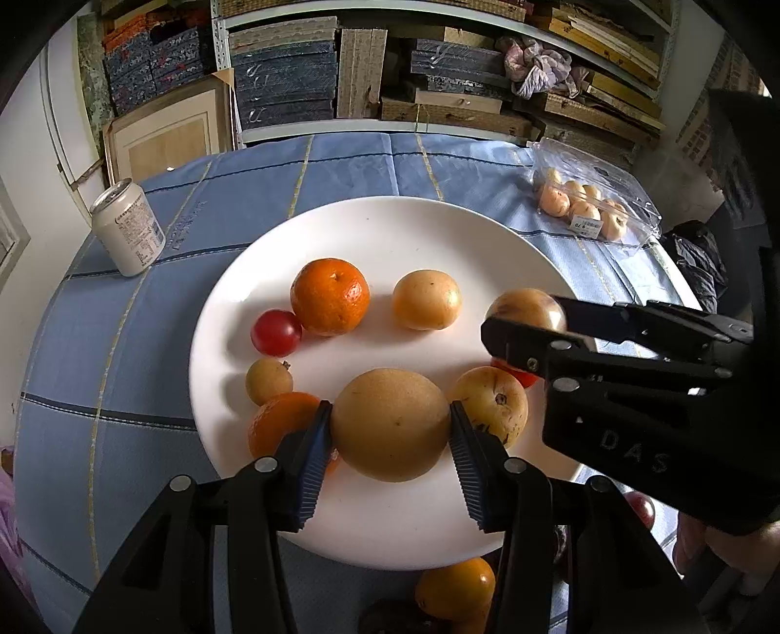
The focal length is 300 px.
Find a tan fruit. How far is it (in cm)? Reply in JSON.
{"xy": [391, 417], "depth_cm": 9.7}
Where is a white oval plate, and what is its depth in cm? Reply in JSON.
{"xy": [415, 525], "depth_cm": 12.5}
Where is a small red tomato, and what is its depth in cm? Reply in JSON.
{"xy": [277, 331], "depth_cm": 16.2}
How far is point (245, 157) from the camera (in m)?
0.345
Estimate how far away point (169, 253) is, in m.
0.239
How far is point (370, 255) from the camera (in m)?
0.232
